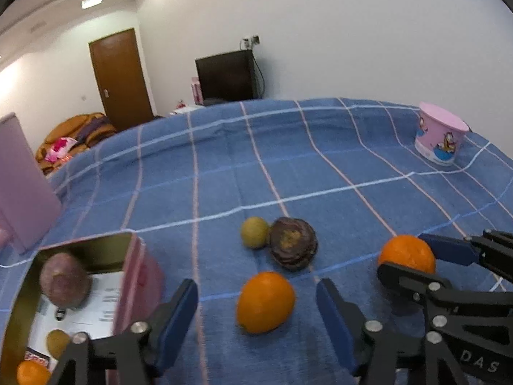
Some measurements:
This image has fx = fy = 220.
To fix the centring error on the pink tin box located at (133,286), should the camera be rotated left or right? Answer: left
If you covered the half of the photo that doesn't show the part of the pink tin box located at (133,286), which half would stay visible, left or right? Answer: left
